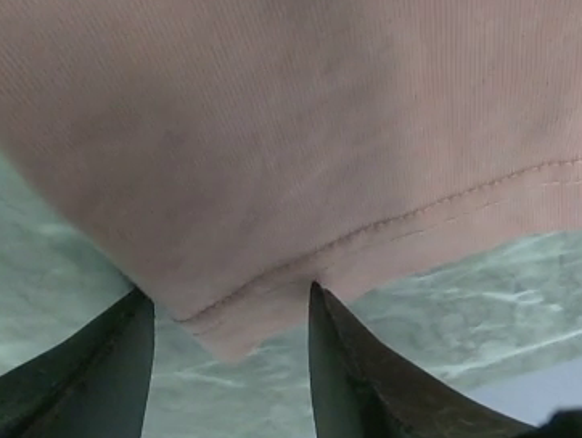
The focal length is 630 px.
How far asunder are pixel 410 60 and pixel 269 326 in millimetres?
79

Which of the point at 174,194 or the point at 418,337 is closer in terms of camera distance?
the point at 174,194

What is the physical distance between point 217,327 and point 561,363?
0.177 m

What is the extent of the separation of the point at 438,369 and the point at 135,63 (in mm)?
184

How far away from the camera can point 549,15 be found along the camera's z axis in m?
0.103

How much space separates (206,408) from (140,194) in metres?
0.130

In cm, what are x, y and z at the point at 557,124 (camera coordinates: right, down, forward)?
(5.2, -1.8, 12.6)

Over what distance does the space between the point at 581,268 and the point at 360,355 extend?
0.117 m

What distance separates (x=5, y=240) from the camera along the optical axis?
0.119 metres

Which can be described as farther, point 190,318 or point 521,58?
point 190,318

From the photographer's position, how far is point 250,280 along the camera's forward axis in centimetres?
14.1

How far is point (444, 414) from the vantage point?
0.251 feet

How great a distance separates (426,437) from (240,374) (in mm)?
142

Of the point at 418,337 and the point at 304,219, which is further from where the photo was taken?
the point at 418,337

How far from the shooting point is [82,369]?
91 mm

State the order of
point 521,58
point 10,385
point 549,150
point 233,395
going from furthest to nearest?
point 233,395 → point 549,150 → point 521,58 → point 10,385

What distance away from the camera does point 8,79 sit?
0.289 feet

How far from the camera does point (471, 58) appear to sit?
0.107 meters

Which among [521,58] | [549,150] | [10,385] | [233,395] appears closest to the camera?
[10,385]

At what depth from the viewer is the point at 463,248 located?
0.511 ft

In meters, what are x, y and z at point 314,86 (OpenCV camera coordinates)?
(0.004, -0.021, 0.103)

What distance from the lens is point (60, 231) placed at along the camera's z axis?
0.120 m

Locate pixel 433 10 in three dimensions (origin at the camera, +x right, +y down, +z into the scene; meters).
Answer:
(0.021, -0.031, 0.097)
